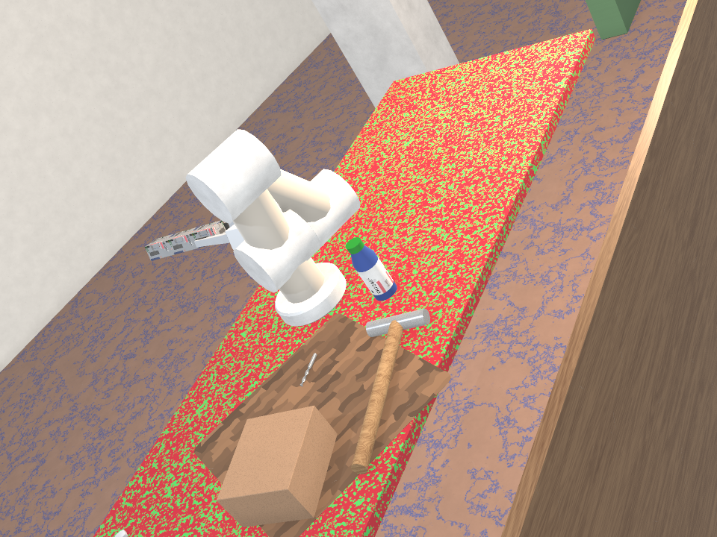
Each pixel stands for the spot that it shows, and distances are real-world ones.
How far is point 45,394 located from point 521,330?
2.267 metres

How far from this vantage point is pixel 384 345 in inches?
56.08

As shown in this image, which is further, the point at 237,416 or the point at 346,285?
the point at 346,285

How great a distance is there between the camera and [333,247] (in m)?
1.794

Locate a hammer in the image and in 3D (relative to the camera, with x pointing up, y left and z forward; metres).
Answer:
(382,379), at (-0.174, -0.038, 1.364)

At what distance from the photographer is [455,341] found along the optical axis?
1404 millimetres

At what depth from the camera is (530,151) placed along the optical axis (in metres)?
1.685

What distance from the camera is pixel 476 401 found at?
2.454 meters

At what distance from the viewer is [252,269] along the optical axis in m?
1.594

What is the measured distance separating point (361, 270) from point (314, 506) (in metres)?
0.438

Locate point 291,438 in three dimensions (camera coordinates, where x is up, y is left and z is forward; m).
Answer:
(-0.252, 0.099, 1.290)

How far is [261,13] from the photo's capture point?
514.2 cm

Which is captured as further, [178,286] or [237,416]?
[178,286]

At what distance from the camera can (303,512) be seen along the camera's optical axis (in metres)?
1.243

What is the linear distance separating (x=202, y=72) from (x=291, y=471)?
13.091 ft

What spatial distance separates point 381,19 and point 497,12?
6.208ft

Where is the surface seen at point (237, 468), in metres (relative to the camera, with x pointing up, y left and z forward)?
(-0.300, 0.182, 1.301)

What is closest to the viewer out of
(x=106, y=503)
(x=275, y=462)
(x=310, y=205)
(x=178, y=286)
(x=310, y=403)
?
(x=275, y=462)
